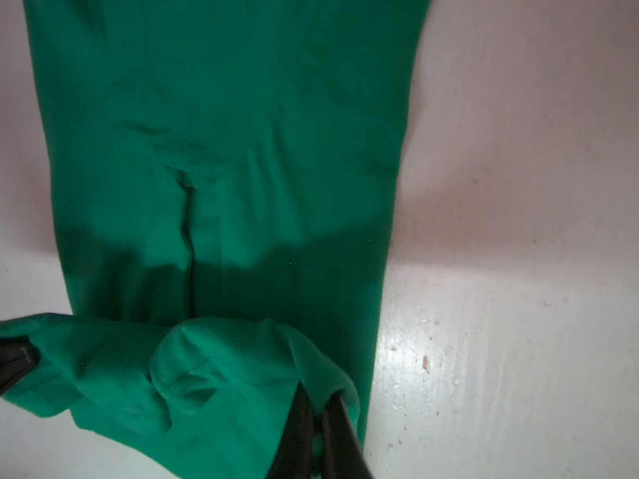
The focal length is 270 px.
[request] Tell me if the point at (534, 432) is farther away than the point at (144, 203).
[reply] no
[request] By how much does the camera's distance to the point at (110, 458) exceed its distance to the point at (586, 410) (m)?
[reply] about 0.117 meters
[request] In this picture, how far from the camera is the point at (605, 341) (m)?
[reply] about 0.116 meters
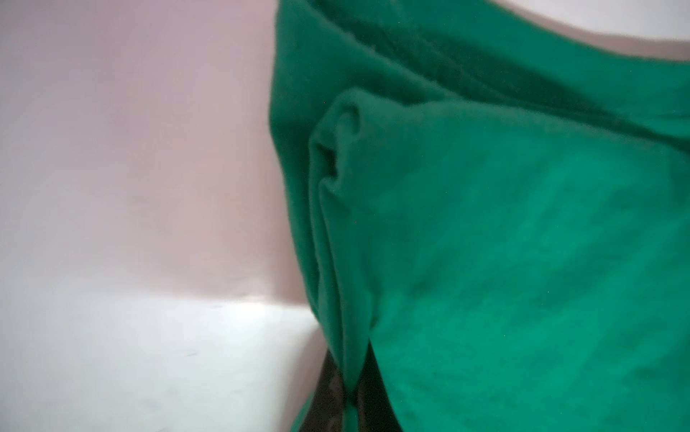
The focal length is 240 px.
[request] Tell me if the point at (538, 95) is farther away than the point at (222, 387).
[reply] no
[request] In this picture, how far from the camera is the point at (631, 196) (m)?
[reply] about 0.093 meters
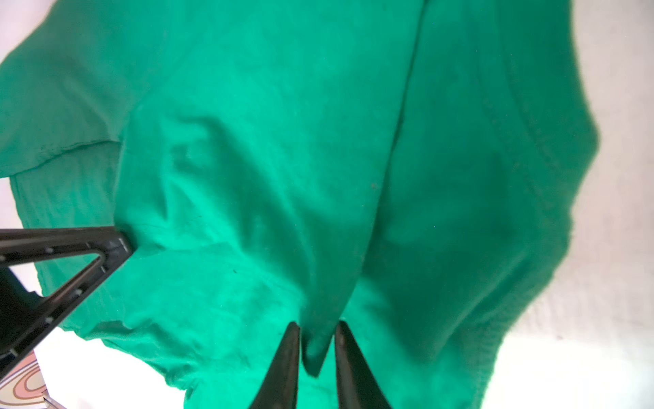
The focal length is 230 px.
[request] Tell me if the point at (465, 72) is farther away than the point at (287, 112).
[reply] no
[request] In this picture, how far from the camera is the point at (555, 205) (m)?
[reply] about 0.077 meters
